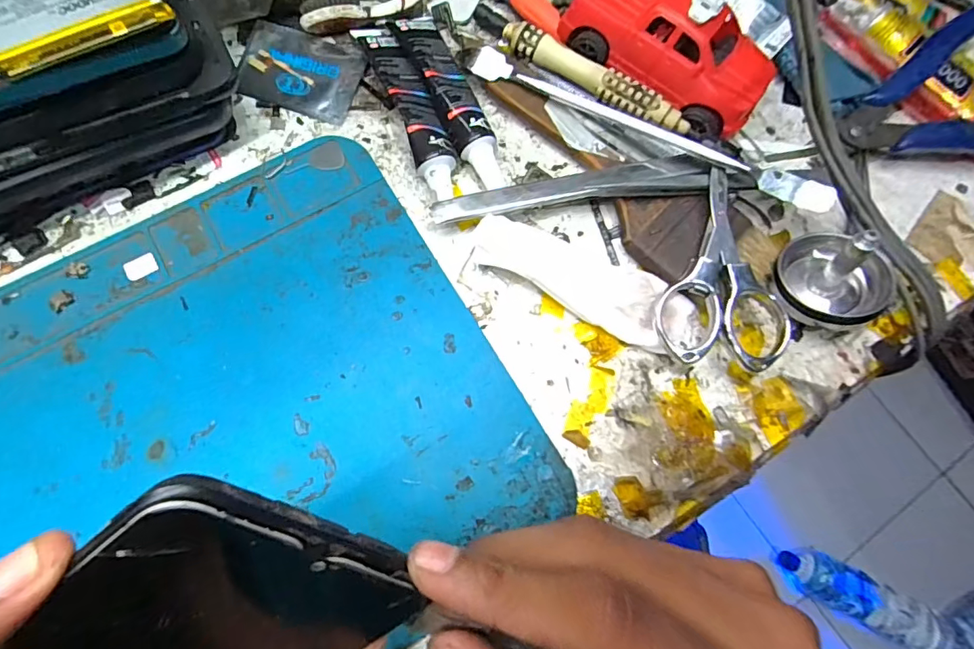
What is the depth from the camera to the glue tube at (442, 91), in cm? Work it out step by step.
Edge pixels: (409, 19), (500, 187)
Actual size across the view: about 8.8 cm
Size in pixels = sqrt((500 - 409)^2 + (187 - 19)^2) = 191 px
Focal length: about 490 px
Distance = focal length * actual size / size in pixels = 490 * 8.8 / 191 = 22.6 cm
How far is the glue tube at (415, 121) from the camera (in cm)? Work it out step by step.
Edge pixels: (371, 27), (453, 196)
Actual size across the view: about 8.6 cm
Size in pixels = sqrt((453 - 371)^2 + (196 - 27)^2) = 188 px
Distance = focal length * actual size / size in pixels = 490 * 8.6 / 188 = 22.4 cm
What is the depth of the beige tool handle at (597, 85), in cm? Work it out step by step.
Edge pixels: (503, 29), (690, 130)
Actual size across the view: about 9.7 cm
Size in pixels = sqrt((690 - 503)^2 + (130 - 29)^2) = 213 px
Distance = focal length * actual size / size in pixels = 490 * 9.7 / 213 = 22.3 cm
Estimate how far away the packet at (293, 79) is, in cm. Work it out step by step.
Edge pixels: (242, 54), (357, 90)
Actual size across the view: about 5.8 cm
Size in pixels = sqrt((357 - 242)^2 + (90 - 54)^2) = 121 px
Distance = focal length * actual size / size in pixels = 490 * 5.8 / 121 = 23.5 cm
